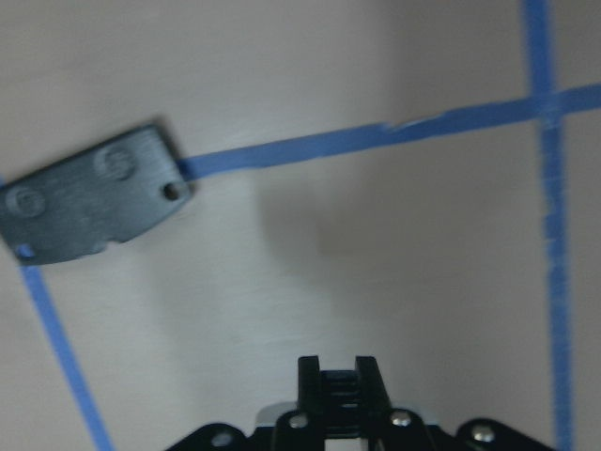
For this image, determine the depth of point x=176, y=239.
=> Approximately 0.200 m.
Let me know the depth of point x=69, y=432.
=> The depth is 0.238 m.
Looking at this photo, what's the depth of point x=445, y=277?
=> Close to 0.200 m.
Please tell me whether point x=525, y=388 or point x=287, y=55 is farther from the camera.
=> Point x=525, y=388, by depth.
What depth would a depth sensor at the camera report for point x=312, y=134?
=> I'd estimate 0.183 m.
Can you estimate how far point x=422, y=31 is from point x=525, y=388?
=> About 0.177 m.
Camera-to-point x=422, y=31 range?
=> Point x=422, y=31 sits about 0.169 m away.
